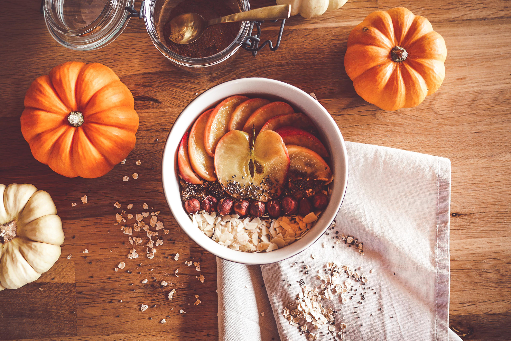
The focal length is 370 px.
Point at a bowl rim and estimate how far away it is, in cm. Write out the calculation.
Pixel: (181, 212)
Edge pixels: (238, 261), (256, 77)
Size in the image = √((256 - 238)² + (261 - 77)²) = 185 px
Physical size ≈ 15.5 cm
Distance from the camera = focal length · physical size / size in the image = 370 · 15.5 / 185 = 31.0 cm
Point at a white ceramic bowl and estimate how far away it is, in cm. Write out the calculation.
Pixel: (272, 94)
Edge pixels: (170, 209), (333, 120)
Size in the image = √((333 - 170)² + (209 - 120)²) = 186 px
Physical size ≈ 15.7 cm
Distance from the camera = focal length · physical size / size in the image = 370 · 15.7 / 186 = 31.2 cm
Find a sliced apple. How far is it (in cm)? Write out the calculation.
Pixel: (252, 164)
Edge pixels: (215, 152), (286, 177)
Size in the image = √((286 - 215)² + (177 - 152)²) = 75 px
Physical size ≈ 6.8 cm
Distance from the camera = focal length · physical size / size in the image = 370 · 6.8 / 75 = 33.5 cm
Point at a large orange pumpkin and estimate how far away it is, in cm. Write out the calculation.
Pixel: (79, 119)
Edge pixels: (37, 78), (121, 160)
Size in the image = √((121 - 37)² + (160 - 78)²) = 117 px
Physical size ≈ 10.5 cm
Distance from the camera = focal length · physical size / size in the image = 370 · 10.5 / 117 = 33.2 cm
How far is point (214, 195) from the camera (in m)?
0.342
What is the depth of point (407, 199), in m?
0.368
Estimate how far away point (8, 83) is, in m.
0.379
